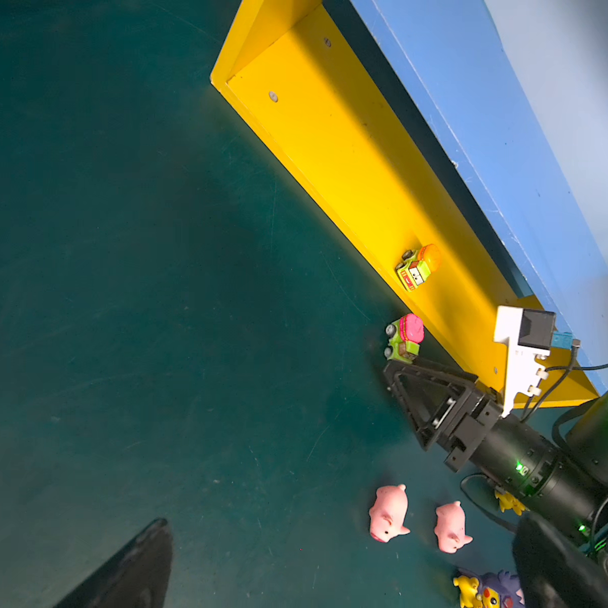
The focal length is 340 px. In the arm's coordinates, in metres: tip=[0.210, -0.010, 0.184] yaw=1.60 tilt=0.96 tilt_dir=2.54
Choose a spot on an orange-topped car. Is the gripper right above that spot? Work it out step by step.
Orange-topped car: at (418, 267)
Where the gripper would land: (175, 468)
Error right in the picture ≈ 0.210 m
Error up in the picture ≈ 0.177 m
Picture right, in the arm's axes = (cos(yaw), sin(yaw)) = (cos(1.60), sin(1.60)) = (-0.029, 1.000)
Picture up, in the arm's axes = (-sin(yaw), cos(yaw)) = (-1.000, -0.029)
Move = error right × picture right + error up × picture up = 0.210 × (-0.029, 1.000) + 0.177 × (-1.000, -0.029) = (-0.183, 0.205) m
Goal = tip + move = (0.210, -0.010) + (-0.183, 0.205) = (0.027, 0.195) m
Length of the move = √((-0.183)² + 0.205²) = 0.275 m
Lined up (within 0.02 m)? 0.275 ≥ 0.02, so no
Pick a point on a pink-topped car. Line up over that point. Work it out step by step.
Pink-topped car: at (405, 338)
Where the gripper would land: (175, 468)
Error right in the picture ≈ 0.196 m
Error up in the picture ≈ 0.103 m
Picture right, in the arm's axes = (cos(yaw), sin(yaw)) = (cos(1.60), sin(1.60)) = (-0.029, 1.000)
Picture up, in the arm's axes = (-sin(yaw), cos(yaw)) = (-1.000, -0.029)
Move = error right × picture right + error up × picture up = 0.196 × (-0.029, 1.000) + 0.103 × (-1.000, -0.029) = (-0.109, 0.193) m
Goal = tip + move = (0.210, -0.010) + (-0.109, 0.193) = (0.101, 0.183) m
Length of the move = √((-0.109)² + 0.193²) = 0.222 m
Lined up to begin with (within 0.02 m)? 0.222 ≥ 0.02, so no
